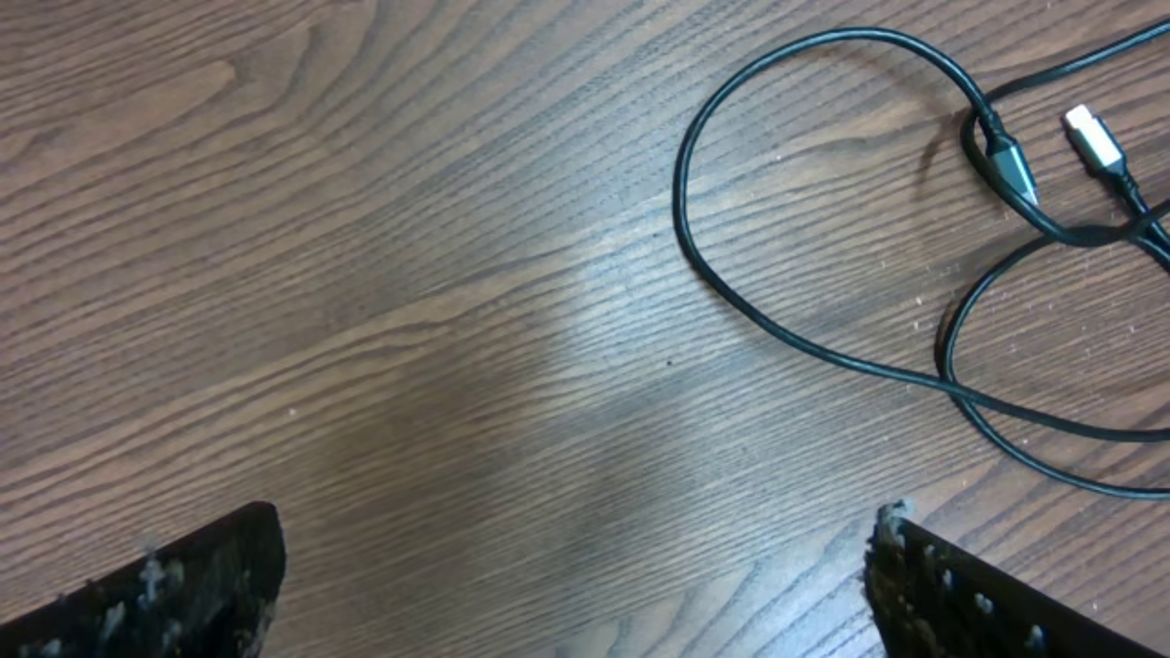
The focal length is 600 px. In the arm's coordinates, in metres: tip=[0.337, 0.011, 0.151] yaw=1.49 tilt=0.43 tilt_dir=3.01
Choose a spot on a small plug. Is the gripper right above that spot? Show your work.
Small plug: pixel (1094, 143)
Where the gripper would land: (575, 401)
Error right in the image: about 0.221 m
Error up in the image: about 0.111 m
Image right, in the arm's axes = (cos(yaw), sin(yaw)) = (cos(1.49), sin(1.49)) = (0.081, 0.997)
Image up, in the arm's axes = (-sin(yaw), cos(yaw)) = (-0.997, 0.081)
Move = error right * image right + error up * image up = 0.221 * (0.081, 0.997) + 0.111 * (-0.997, 0.081) = (-0.093, 0.229) m
Goal = tip + move = (0.337, 0.011) + (-0.093, 0.229) = (0.244, 0.240) m
Length of the move = sqrt((-0.093)^2 + 0.229^2) = 0.247 m
Lined up (within 0.02 m)? 0.247 >= 0.02, so no
